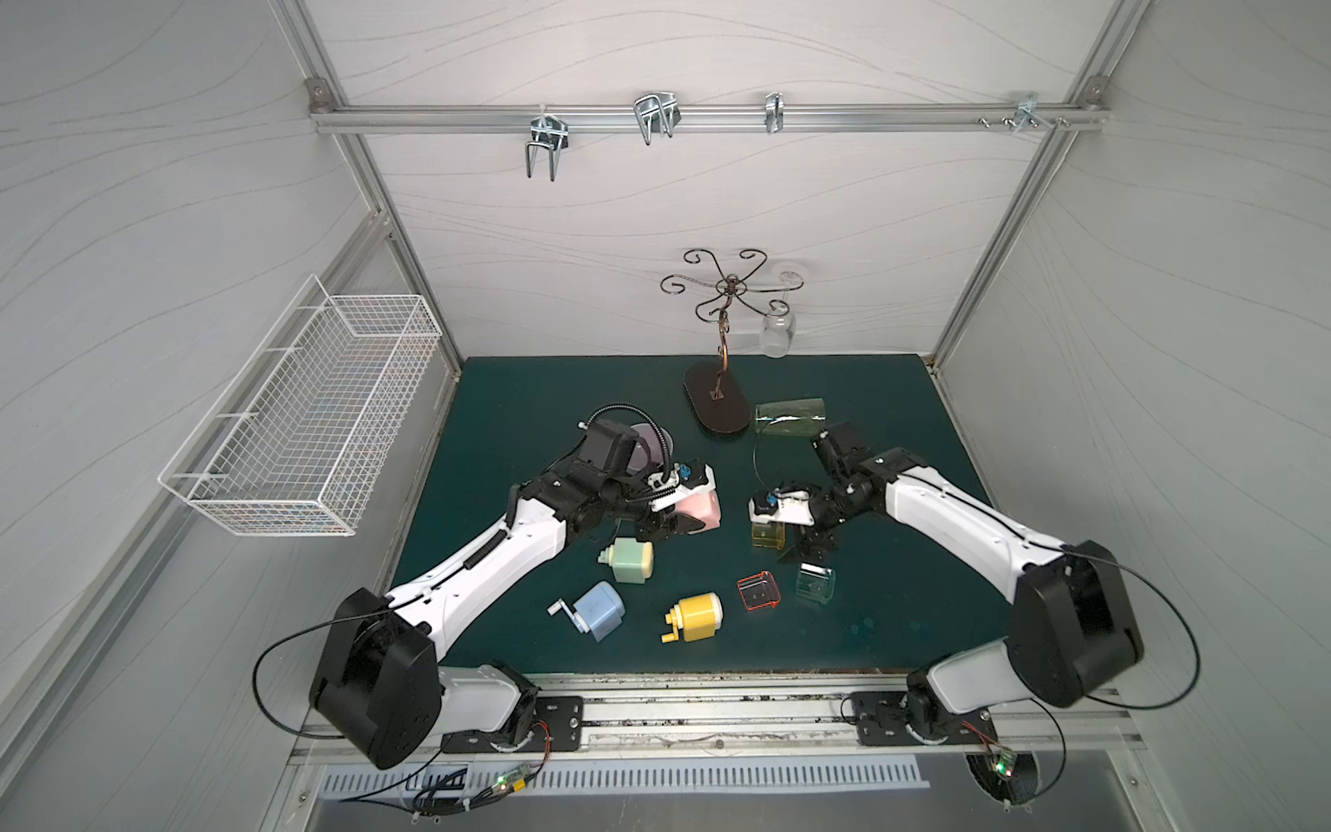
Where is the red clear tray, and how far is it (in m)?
(760, 591), 0.879 m
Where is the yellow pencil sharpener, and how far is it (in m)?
(694, 617), 0.774 m
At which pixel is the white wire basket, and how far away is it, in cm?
(305, 435), 69.9 cm
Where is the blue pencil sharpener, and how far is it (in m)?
(601, 610), 0.784 m
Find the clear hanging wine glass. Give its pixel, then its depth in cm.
(778, 328), 100.6 cm
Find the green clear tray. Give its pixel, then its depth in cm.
(813, 580), 91.7 cm
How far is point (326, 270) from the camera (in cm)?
81.3
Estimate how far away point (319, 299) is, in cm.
76.5
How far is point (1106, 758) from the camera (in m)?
0.734
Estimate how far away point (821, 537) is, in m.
0.755
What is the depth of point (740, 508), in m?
0.768
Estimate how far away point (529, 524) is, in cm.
54.2
